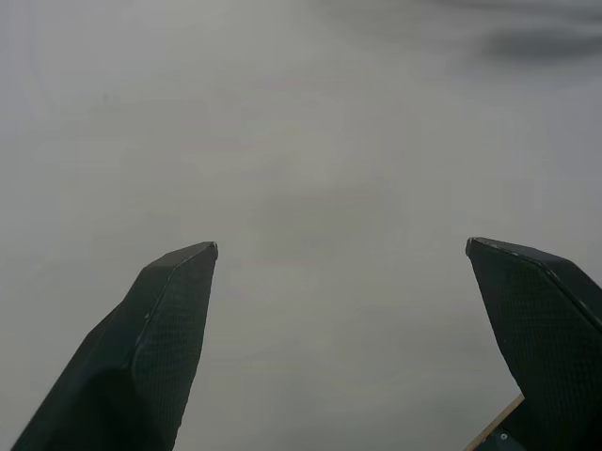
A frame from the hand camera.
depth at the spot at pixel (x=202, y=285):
3 inches
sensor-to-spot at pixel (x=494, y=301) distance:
3 inches
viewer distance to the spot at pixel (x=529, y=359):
3 inches
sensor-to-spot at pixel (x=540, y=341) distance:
3 inches
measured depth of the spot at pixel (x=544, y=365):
3 inches
